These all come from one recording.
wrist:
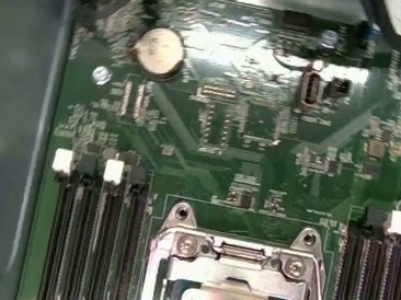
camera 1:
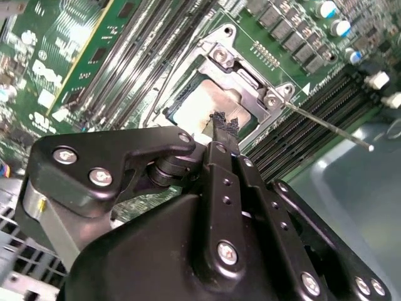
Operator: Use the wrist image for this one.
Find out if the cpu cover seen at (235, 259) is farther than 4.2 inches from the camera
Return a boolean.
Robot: true
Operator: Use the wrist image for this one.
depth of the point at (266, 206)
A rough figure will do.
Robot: The distance from the camera to the point at (266, 206) is 7 inches.
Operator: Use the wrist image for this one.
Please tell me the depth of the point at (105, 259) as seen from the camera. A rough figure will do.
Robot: From the lens, the point at (105, 259) is about 7 inches away.
